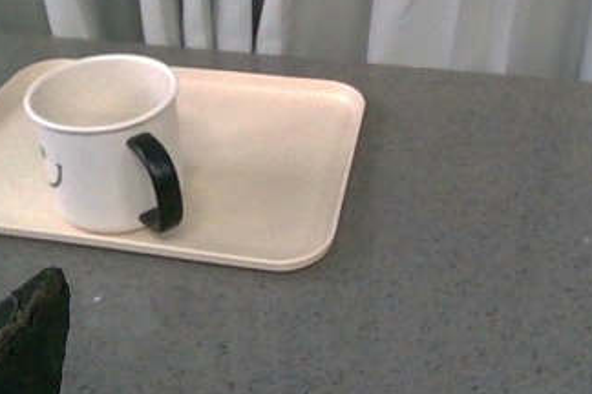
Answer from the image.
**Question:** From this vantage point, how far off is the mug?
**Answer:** 0.438 meters

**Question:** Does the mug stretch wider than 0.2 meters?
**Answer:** no

